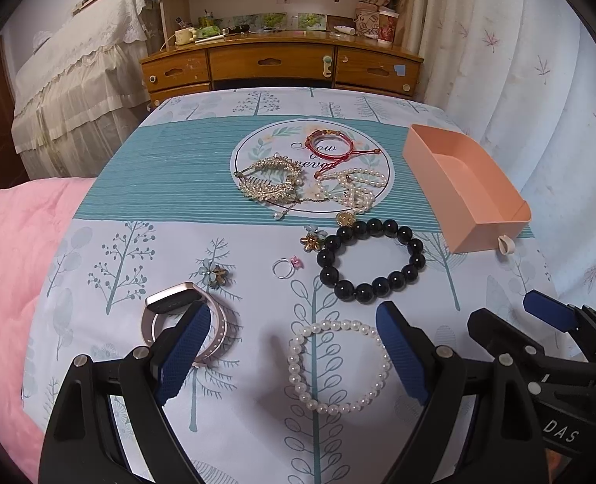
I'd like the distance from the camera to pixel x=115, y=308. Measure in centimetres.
Approx. 16 centimetres.
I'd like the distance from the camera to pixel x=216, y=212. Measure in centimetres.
Approx. 23 centimetres.
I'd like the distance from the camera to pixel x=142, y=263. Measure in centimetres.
Approx. 19 centimetres.
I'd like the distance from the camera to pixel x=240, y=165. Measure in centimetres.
Approx. 27 centimetres.
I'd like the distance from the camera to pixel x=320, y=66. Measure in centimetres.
Approx. 73 centimetres.
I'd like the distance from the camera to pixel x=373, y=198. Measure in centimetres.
Approx. 24 centimetres.
